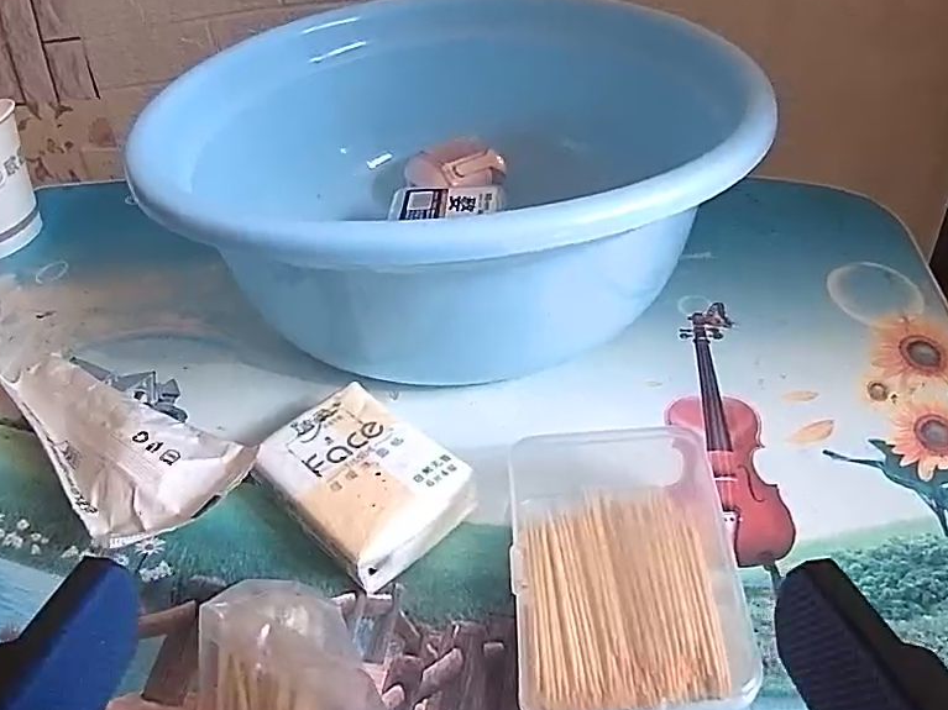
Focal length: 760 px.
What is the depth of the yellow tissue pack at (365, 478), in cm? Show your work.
Real size ≈ 4.7 cm
Edges: (310, 531), (418, 429)
Size in pixels = √((418 − 310)² + (531 − 429)²) = 149 px
Distance = focal length × real size / size in pixels = 760 × 4.7 / 149 = 24.0 cm
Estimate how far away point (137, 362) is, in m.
0.31
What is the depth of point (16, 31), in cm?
83.8
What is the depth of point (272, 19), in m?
0.78
